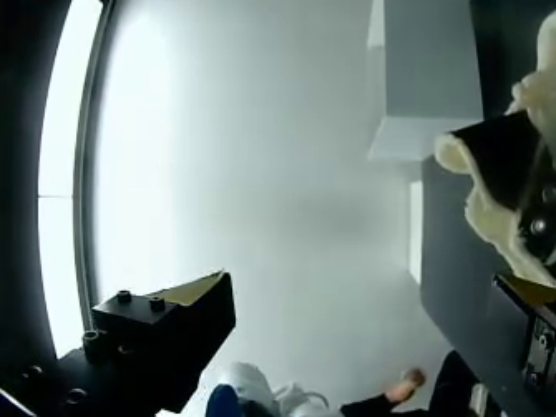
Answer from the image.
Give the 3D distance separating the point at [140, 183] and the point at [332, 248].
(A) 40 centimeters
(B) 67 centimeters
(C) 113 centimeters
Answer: C
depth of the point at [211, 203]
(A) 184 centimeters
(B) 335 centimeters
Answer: A
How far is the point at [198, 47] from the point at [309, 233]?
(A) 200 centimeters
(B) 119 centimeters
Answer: B
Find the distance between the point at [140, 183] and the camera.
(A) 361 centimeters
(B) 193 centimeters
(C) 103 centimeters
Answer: B
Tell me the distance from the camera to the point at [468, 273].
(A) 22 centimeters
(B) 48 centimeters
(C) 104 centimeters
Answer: B
